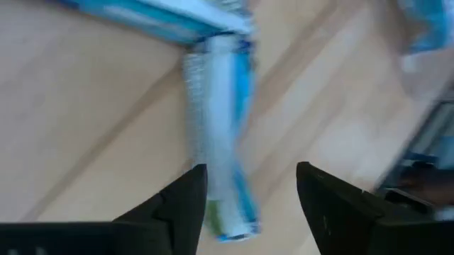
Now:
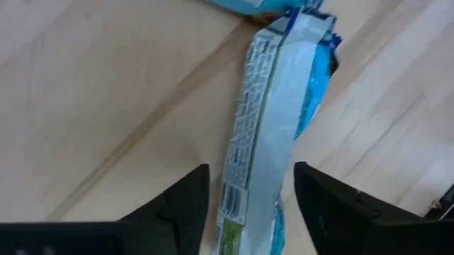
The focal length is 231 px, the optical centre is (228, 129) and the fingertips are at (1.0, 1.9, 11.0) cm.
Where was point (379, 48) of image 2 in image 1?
[300, 69]
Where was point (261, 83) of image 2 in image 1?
[200, 92]
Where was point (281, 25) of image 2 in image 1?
[206, 46]
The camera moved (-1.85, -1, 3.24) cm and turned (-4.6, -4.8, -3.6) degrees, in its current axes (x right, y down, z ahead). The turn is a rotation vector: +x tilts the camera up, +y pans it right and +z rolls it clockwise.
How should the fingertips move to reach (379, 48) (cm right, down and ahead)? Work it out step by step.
Same point in image 1: (300, 69)
Lens distortion: small
Corrected for the turn = (300, 69) rotated by (4.6, 4.8, 3.6) degrees = (328, 52)
Disparity in x = 328 − 379 = -51 px
Pixels from centre = 328 − 228 = 100 px
Depth = (focal length × move right − pixels from centre × move ahead) / disparity = (231 × (-1.85) − 100 × 3.24) / (-51) = (-427.35 − 324) / (-51) = -751.35 / (-51) = 14.7 cm
Right of the camera ≈ 9.8 cm
Down from the camera ≈ -5.3 cm
Offset = (right, down, depth) − fingertips = (9.8, -5.3, 14.7) − (1.0, 1.9, 11.0) = (8.8, -7.2, 3.7) cm
If I closed now, would that point be between the fingertips? no
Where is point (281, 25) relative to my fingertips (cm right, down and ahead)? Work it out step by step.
Same point in image 1: (206, 46)
Lens distortion: small
Corrected for the turn = (206, 46) rotated by (4.6, 4.8, 3.6) degrees = (231, 24)
Disparity in x = 231 − 281 = -50 px
Pixels from centre = 231 − 228 = 3 px
Depth = (focal length × move right − pixels from centre × move ahead) / disparity = (231 × (-1.85) − 3 × 3.24) / (-50) = (-427.35 − 9.72) / (-50) = -437.07 / (-50) = 8.7 cm
Right of the camera = (x − centre x) × depth / focal length = (281 − 228) × 8.7 / 231 = 2.0 cm
Down from the camera = (y − centre y) × depth / focal length = (25 − 129) × 8.7 / 231 = -3.9 cm
Offset = (right, down, depth) − fingertips = (2.0, -3.9, 8.7) − (1.0, 1.9, 11.0) = (1.0, -5.8, -2.3) cm
If I closed now, would that point be between the fingertips? no
